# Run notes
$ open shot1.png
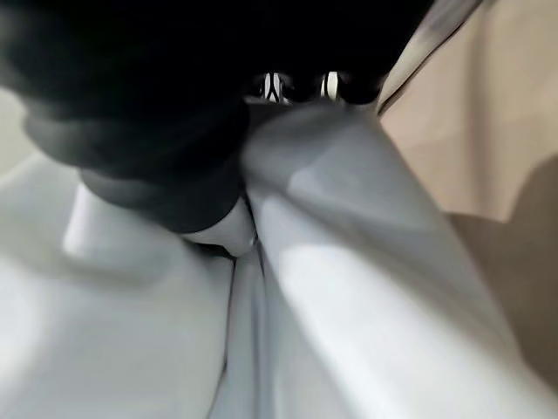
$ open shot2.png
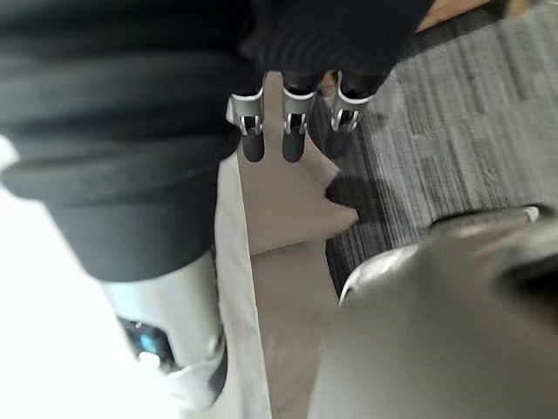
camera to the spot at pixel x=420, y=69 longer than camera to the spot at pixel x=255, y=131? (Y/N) Y
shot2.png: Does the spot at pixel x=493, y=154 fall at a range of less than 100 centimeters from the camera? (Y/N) Y
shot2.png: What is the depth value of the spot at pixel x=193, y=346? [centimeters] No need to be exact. ~9 centimeters
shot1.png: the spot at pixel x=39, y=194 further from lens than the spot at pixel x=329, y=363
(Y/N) Y
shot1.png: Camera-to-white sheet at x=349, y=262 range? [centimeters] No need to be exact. ~8 centimeters
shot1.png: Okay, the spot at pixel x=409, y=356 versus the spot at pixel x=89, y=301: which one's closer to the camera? The spot at pixel x=409, y=356
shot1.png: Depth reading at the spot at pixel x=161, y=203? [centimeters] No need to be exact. ~8 centimeters
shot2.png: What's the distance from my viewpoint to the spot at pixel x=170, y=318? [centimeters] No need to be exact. ~8 centimeters
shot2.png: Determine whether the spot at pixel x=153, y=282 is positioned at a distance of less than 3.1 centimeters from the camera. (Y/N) N
